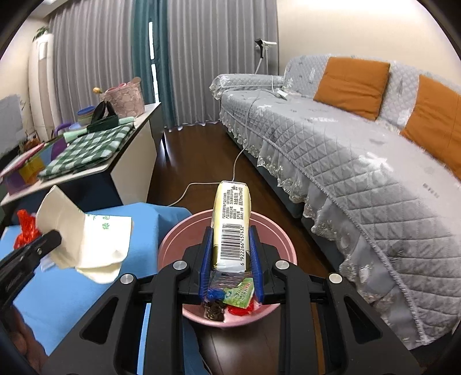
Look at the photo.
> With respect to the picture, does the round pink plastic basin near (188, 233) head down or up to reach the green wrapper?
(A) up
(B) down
B
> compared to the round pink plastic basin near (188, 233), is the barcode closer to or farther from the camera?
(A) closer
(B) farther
A
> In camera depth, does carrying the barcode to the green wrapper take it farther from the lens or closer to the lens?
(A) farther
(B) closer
A
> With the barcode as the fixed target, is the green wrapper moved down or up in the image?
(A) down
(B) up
B
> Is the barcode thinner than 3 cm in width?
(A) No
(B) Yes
B
